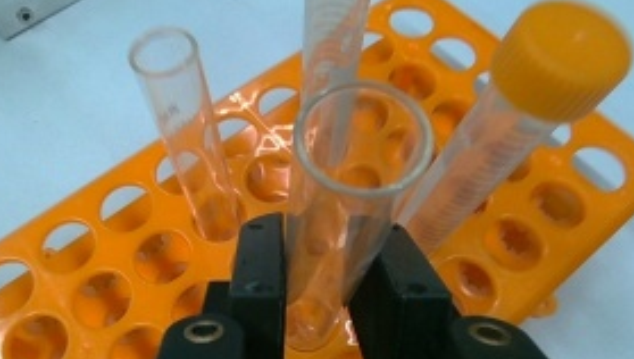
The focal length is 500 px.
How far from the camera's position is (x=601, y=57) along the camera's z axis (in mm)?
89

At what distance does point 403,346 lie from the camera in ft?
0.242

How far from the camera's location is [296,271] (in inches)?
3.31

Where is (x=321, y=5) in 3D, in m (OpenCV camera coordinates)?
(0.001, -0.042, 0.123)

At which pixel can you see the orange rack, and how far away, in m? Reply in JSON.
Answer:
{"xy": [128, 285], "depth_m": 0.148}

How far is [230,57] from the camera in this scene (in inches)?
10.13

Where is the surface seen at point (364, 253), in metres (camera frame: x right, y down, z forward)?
(0.007, 0.011, 0.075)

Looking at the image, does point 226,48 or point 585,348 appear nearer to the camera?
point 585,348

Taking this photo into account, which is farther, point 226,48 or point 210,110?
point 226,48

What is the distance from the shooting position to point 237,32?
0.266 meters

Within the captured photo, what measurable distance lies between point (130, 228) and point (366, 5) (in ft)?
0.334

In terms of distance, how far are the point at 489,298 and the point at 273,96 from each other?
0.339 ft

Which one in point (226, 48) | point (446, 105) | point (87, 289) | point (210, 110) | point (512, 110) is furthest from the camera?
point (226, 48)

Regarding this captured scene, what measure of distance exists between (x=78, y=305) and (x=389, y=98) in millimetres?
123

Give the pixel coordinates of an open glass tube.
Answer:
[348,182]

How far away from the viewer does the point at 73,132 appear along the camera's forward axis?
0.229m

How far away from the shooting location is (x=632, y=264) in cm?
21.3

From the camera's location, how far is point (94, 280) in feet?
0.483

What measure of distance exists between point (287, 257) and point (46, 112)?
20.2cm
